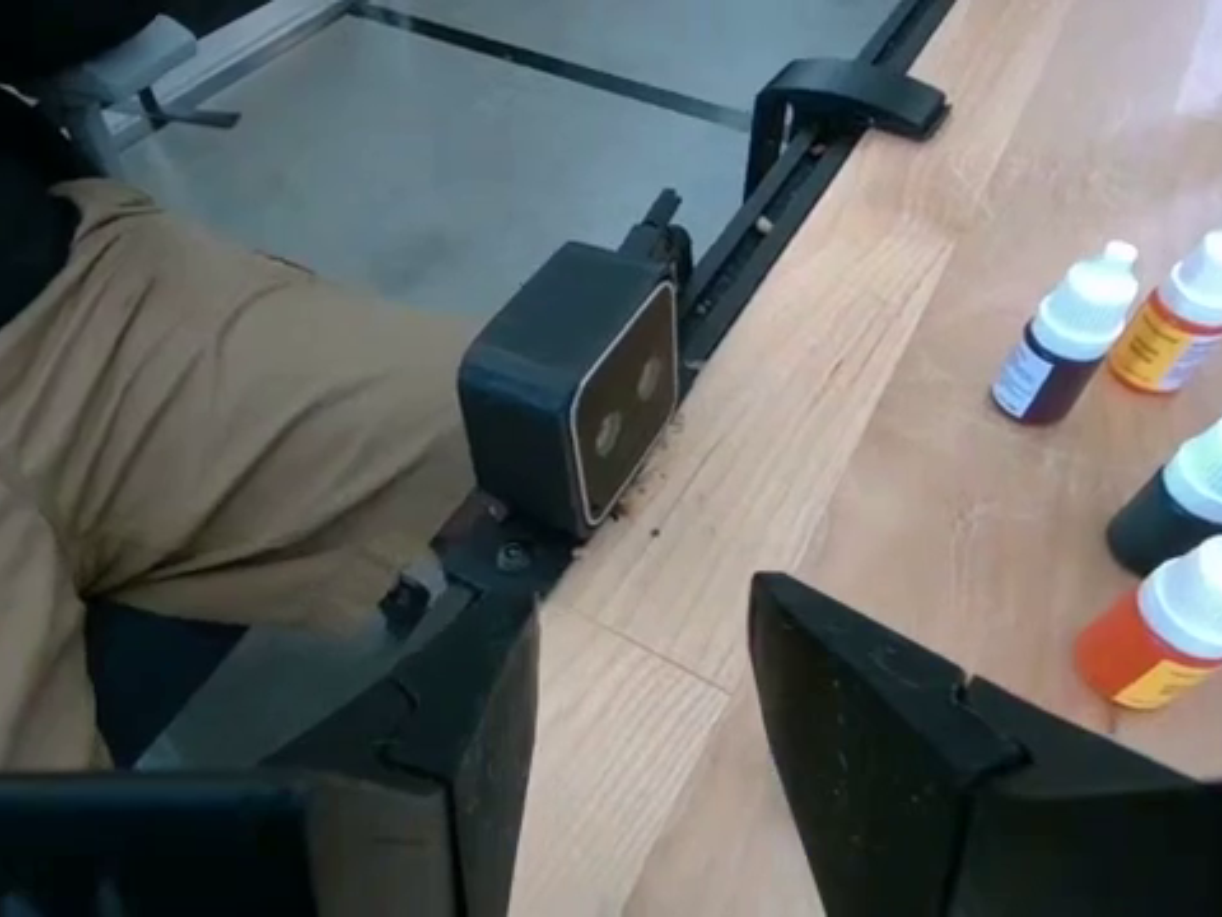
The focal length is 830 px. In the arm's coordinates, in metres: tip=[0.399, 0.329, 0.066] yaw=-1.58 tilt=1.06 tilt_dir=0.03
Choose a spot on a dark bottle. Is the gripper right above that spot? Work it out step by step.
Dark bottle: pixel (1080, 319)
Spot straight below the gripper: (642, 772)
Error right in the image: about 0.101 m
Error up in the image: about 0.085 m
Image right, in the arm's axes = (cos(yaw), sin(yaw)) = (cos(-1.58), sin(-1.58)) = (-0.009, -1.000)
Image up, in the arm's axes = (-sin(yaw), cos(yaw)) = (1.000, -0.009)
Move = error right * image right + error up * image up = 0.101 * (-0.009, -1.000) + 0.085 * (1.000, -0.009) = (0.084, -0.102) m
Goal = tip + move = (0.399, 0.329) + (0.084, -0.102) = (0.483, 0.227) m
Distance to move = sqrt(0.084^2 + (-0.102)^2) = 0.132 m
Lined up (within 0.02 m)? 0.132 >= 0.02, so no
